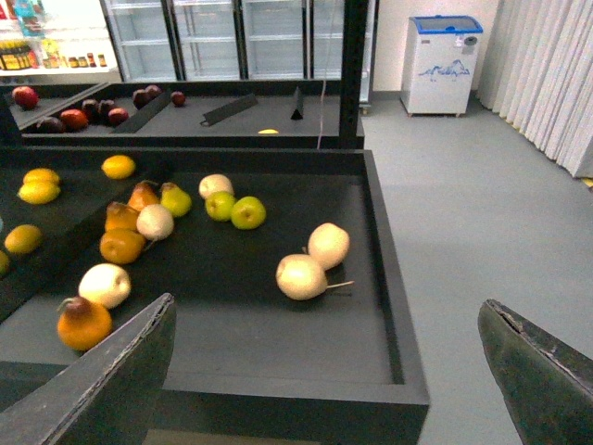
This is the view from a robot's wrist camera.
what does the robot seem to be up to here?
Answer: It seems to be picking or sorting produce at a store display.
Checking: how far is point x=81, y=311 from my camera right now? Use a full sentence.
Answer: From where the picture was taken, point x=81, y=311 is about 21.6in away.
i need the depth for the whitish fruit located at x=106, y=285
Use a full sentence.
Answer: From the viewpoint of this photo, the whitish fruit located at x=106, y=285 is 24.8in away.
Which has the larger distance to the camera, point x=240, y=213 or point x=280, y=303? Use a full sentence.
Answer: Ranking point x=240, y=213 and point x=280, y=303 by depth, the farther comes out as point x=240, y=213.
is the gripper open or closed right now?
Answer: It's open, with the two fingers apart and nothing between them.
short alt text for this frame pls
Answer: Gripper over store produce bins
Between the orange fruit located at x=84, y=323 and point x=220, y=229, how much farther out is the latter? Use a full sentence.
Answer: Behind the orange fruit located at x=84, y=323, at a greater camera distance, sits point x=220, y=229, by 12.2in.
